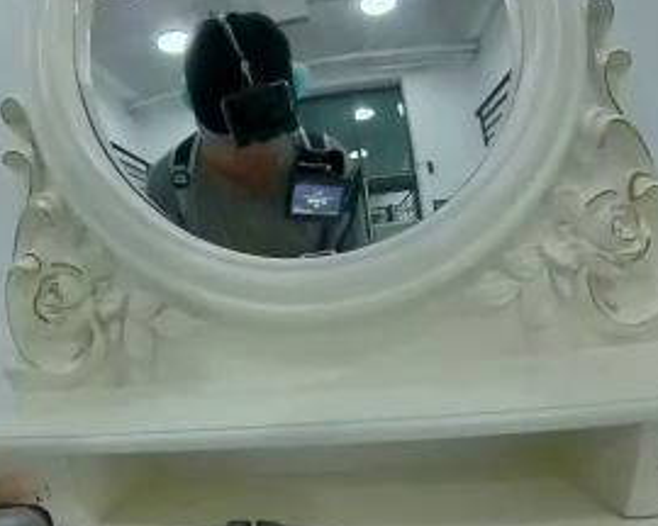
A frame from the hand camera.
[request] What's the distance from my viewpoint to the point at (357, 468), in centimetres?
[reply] Roughly 27.7 centimetres.
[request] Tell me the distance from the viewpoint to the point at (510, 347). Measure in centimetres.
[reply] It's about 29.6 centimetres away.
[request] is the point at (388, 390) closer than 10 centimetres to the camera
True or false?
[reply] false
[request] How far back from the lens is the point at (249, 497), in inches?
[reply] Roughly 9.7 inches from the viewpoint.
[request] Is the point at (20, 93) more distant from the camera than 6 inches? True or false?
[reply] true
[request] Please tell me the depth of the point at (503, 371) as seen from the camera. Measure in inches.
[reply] Roughly 10.8 inches from the viewpoint.
